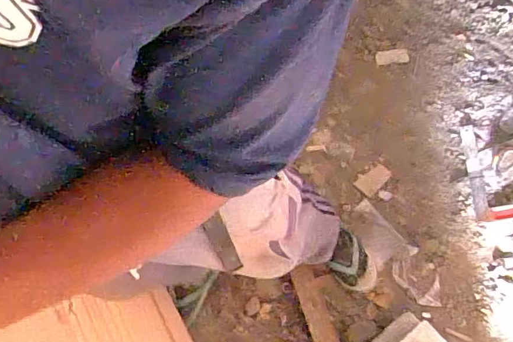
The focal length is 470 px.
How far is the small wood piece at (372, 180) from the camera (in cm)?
141.0
